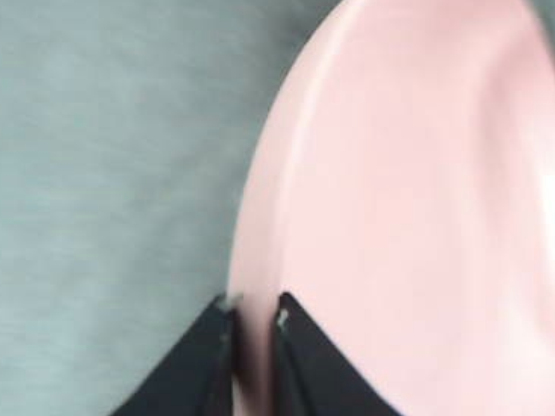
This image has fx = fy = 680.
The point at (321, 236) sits 158 mm from the camera.
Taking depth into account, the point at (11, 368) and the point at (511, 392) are 230 mm apart.
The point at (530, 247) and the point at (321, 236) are 115 mm apart.
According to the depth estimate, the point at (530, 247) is 244 mm from the camera.
